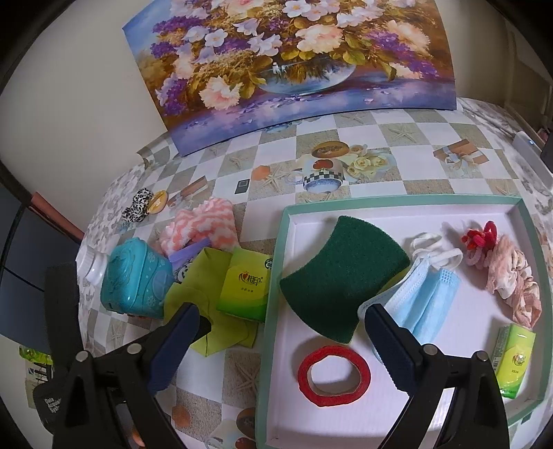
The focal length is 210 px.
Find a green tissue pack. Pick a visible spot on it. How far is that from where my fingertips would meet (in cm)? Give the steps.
Where the fingertips would meet: pixel (281, 301), depth ≈ 12.9 cm
Green tissue pack: pixel (244, 293), depth ≈ 18.2 cm
Ahead = object depth - fingertip depth = 18.2 - 12.9 = 5.3 cm
Right of the fingertips ≈ -3.2 cm
Down from the fingertips ≈ 0.8 cm
Straight-line distance = sqrt(ahead^2 + right^2 + down^2) = sqrt(5.3^2 + (-3.2)^2 + 0.8^2) = 6.2 cm
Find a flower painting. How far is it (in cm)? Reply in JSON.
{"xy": [225, 69], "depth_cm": 27.2}
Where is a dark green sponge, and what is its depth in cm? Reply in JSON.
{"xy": [359, 258], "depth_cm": 15.5}
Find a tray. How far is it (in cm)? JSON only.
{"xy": [289, 421], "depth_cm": 13.9}
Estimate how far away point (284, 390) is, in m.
0.155
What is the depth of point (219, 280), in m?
0.197
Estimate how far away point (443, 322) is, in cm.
12.1
